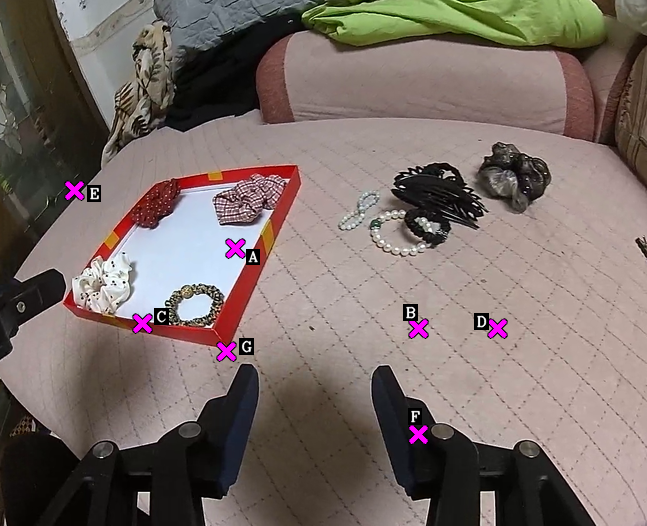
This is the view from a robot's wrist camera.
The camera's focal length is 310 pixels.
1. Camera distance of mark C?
0.248 m
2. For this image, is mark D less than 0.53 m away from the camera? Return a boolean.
true
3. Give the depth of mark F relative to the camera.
0.072 m
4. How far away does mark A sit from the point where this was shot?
0.329 m
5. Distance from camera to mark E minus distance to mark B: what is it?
0.674 m
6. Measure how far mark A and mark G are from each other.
0.128 m
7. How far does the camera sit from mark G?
0.240 m
